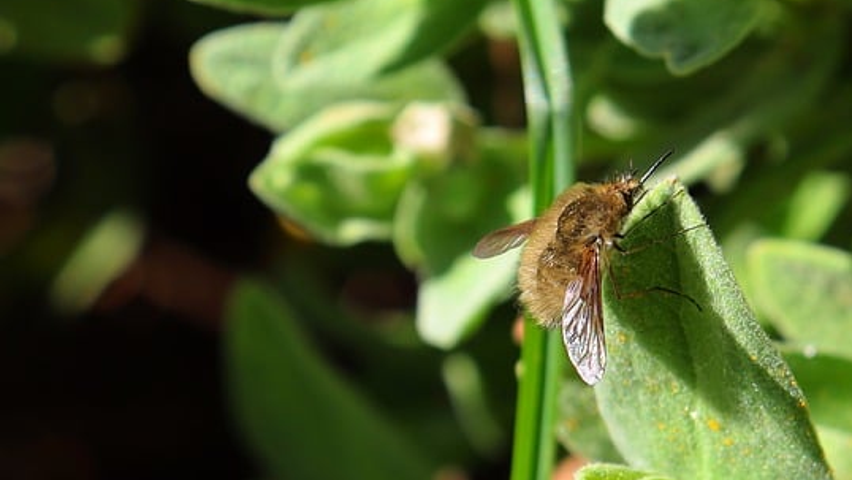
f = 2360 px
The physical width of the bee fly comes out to 10 mm.
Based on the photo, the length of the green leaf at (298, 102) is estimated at 19 mm.
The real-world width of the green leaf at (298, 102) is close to 7 mm.
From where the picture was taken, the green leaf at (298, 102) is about 165 mm away.
